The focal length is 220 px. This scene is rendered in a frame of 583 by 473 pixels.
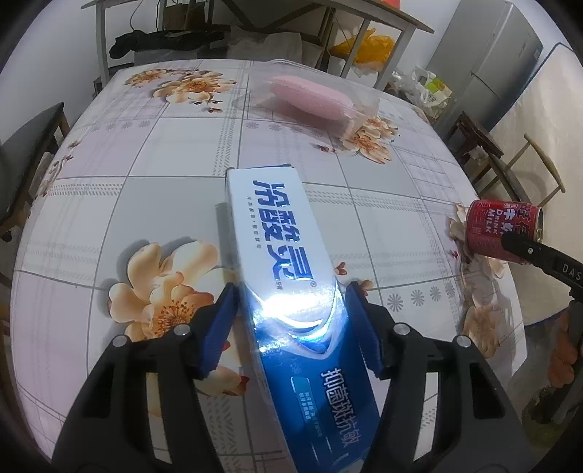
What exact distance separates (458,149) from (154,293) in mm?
1676

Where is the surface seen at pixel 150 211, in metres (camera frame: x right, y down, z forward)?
(-0.104, -0.015, 0.140)

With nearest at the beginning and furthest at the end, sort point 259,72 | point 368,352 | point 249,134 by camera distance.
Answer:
1. point 368,352
2. point 249,134
3. point 259,72

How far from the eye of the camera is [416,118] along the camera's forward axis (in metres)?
0.38

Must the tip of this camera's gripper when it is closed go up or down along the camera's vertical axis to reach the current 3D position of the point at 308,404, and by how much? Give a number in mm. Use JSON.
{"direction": "down", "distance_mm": 38}

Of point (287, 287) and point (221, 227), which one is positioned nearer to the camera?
point (287, 287)

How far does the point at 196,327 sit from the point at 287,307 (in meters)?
0.04

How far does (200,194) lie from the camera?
0.16 meters

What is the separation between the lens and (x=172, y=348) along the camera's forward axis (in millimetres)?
63

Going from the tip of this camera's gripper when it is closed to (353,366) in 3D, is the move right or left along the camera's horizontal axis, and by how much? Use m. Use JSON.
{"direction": "right", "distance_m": 0.028}

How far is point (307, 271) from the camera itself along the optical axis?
0.356 feet

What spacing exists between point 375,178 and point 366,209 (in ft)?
0.17

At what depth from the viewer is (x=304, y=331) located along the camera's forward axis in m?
0.09

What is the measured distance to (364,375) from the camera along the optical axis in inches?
3.35

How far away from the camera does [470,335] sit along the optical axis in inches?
5.69

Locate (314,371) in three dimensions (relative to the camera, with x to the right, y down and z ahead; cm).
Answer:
(0.9, 6.0, 8.3)

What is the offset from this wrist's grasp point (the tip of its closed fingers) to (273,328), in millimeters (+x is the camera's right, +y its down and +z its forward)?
(-8, 7, -40)

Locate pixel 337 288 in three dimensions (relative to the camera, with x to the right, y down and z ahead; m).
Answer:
(0.022, 0.028, 0.107)

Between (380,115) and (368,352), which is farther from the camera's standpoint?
(380,115)

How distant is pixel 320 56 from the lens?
3.262 feet

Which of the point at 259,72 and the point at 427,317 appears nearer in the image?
the point at 427,317

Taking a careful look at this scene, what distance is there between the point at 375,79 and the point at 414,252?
5.252 ft

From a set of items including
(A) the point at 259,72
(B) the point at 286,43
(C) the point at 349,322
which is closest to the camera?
(C) the point at 349,322

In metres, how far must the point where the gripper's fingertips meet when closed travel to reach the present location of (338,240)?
0.06

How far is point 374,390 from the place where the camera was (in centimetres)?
11.0

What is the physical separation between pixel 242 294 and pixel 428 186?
0.853ft

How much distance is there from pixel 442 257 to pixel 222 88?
0.34 meters
